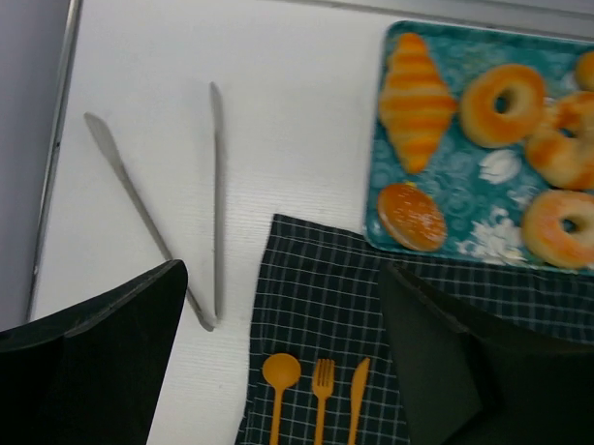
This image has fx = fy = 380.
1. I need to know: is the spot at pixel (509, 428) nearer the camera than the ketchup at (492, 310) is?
The camera can't see the ketchup from here.
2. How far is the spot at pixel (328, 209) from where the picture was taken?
43.4 cm
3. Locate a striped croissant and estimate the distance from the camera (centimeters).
(414, 101), 39.2 cm
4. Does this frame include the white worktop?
Yep
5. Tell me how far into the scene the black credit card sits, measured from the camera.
I can't answer that: there isn't a black credit card in the photo.
